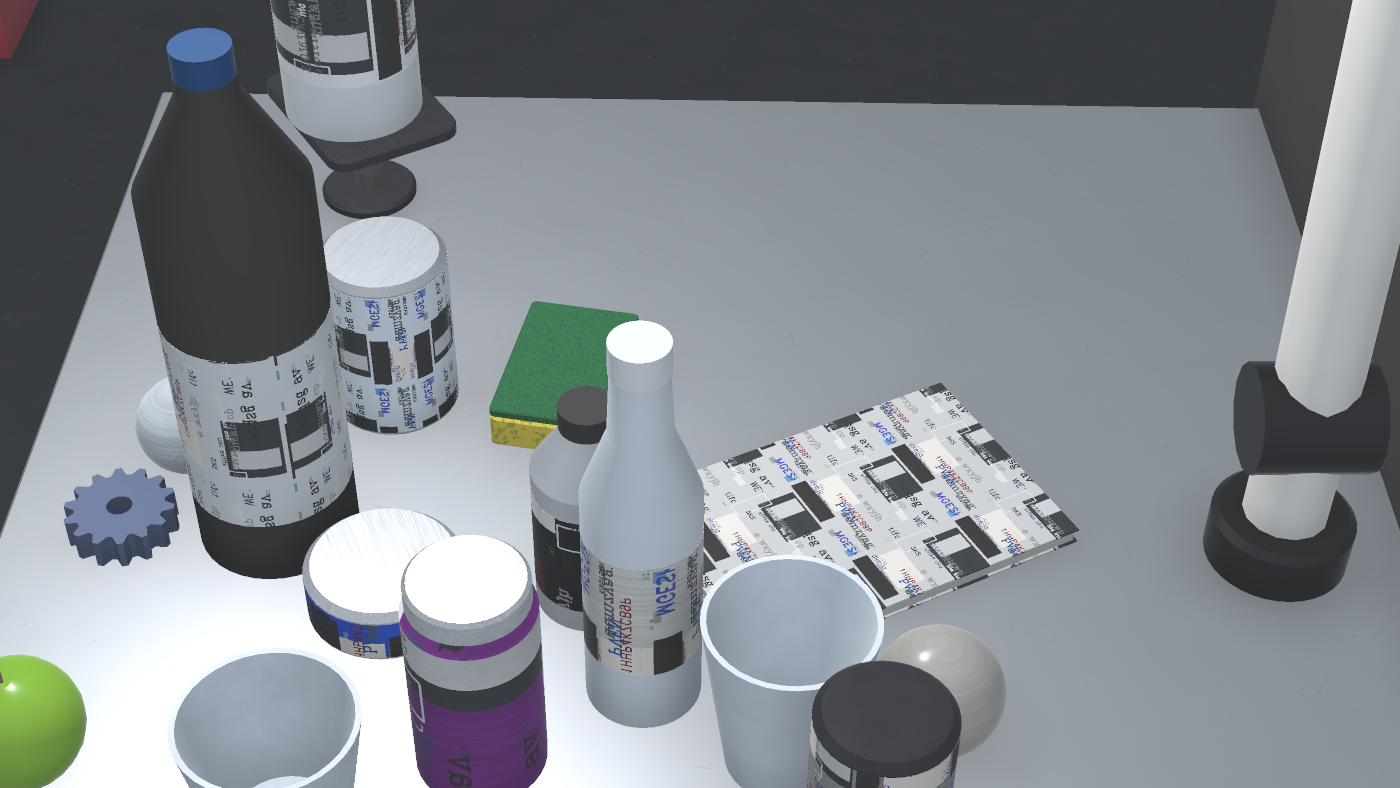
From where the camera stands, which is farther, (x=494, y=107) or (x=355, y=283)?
(x=494, y=107)

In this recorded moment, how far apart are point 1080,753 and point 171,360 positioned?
19.70 inches

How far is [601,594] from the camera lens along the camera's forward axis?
1.02 m

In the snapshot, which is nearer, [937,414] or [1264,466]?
[1264,466]

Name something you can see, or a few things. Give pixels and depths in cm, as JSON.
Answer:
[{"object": "sponge", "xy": [550, 368], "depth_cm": 124.4}, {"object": "can", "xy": [365, 578], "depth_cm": 110.5}]

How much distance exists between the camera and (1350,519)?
1146 mm

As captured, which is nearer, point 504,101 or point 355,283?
point 355,283

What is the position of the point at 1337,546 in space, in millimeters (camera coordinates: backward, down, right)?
(-1130, 82, 341)

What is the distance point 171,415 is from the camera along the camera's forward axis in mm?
1176

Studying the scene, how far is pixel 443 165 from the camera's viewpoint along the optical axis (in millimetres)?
1447

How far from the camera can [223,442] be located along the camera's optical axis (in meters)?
1.09

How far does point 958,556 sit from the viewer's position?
3.796 ft

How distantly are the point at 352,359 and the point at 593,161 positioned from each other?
312 mm

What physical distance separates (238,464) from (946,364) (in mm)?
441

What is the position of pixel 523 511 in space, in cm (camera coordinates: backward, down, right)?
(-119.4, 6.6, -10.0)

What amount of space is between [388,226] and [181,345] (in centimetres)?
19.1

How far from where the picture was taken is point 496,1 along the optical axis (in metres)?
3.13

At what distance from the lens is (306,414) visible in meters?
1.09
